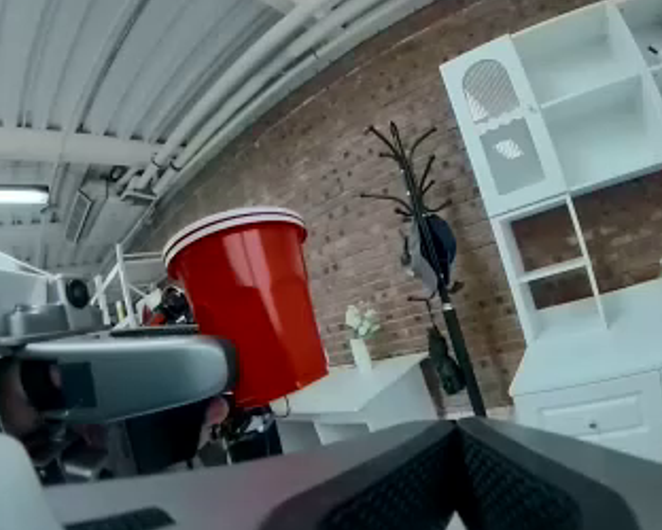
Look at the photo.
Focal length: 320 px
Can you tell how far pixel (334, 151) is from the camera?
It's roughly 75.6 in from the lens.
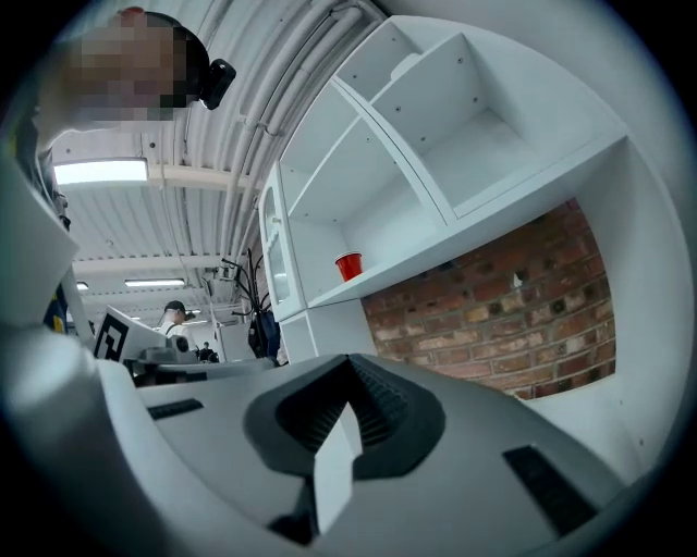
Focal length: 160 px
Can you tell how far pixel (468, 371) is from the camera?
It's roughly 16.2 in from the lens.
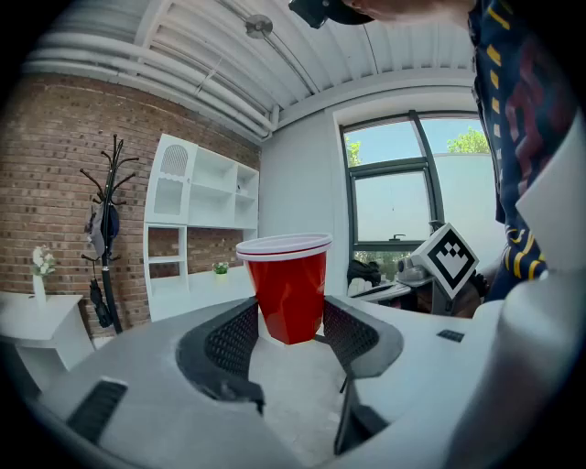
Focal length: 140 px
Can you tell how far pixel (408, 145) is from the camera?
It's roughly 44.3 in from the lens.
